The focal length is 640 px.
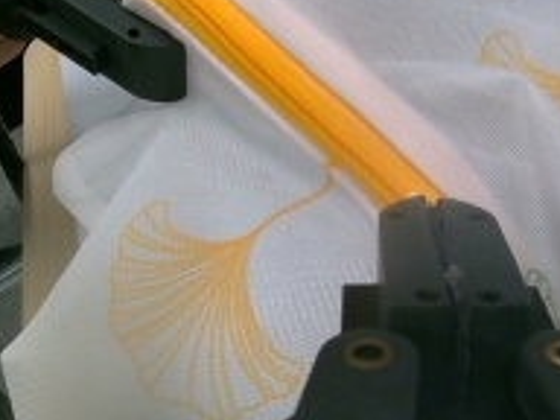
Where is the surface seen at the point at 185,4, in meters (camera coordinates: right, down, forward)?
(-0.022, -0.050, 0.158)

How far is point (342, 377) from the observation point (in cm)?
6.3

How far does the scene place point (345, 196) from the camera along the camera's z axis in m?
0.125

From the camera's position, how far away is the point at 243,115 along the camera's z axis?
0.157m

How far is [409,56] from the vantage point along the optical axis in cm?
13.7

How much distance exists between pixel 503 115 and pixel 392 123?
2.4cm

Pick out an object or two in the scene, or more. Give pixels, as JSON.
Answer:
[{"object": "zipper", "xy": [310, 80]}]

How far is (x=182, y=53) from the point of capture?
165 mm

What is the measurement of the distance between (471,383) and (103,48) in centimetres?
12.9

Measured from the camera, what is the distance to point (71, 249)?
0.291 metres

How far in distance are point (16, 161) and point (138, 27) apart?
0.204 metres

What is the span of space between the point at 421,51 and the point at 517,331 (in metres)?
0.084

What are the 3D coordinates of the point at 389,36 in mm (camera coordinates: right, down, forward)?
(25, -39, 141)

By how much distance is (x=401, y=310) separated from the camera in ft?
0.244

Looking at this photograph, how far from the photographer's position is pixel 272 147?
5.69 inches
